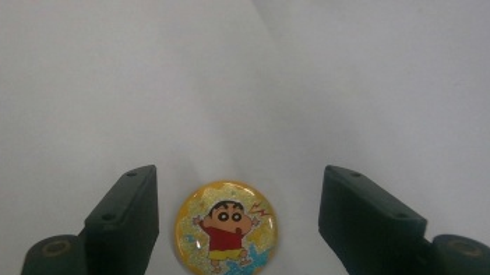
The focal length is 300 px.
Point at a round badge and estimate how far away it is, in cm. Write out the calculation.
Pixel: (225, 224)
Opposite edges: (175, 232), (277, 232)
Size in the image = 277 − 175 = 102 px
Physical size ≈ 4.3 cm
Depth = focal length × physical size ÷ size in the image = 300 × 4.3 ÷ 102 = 12.6 cm
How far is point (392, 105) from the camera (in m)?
0.146
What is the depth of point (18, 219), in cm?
12.9
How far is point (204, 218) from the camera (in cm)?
12.7
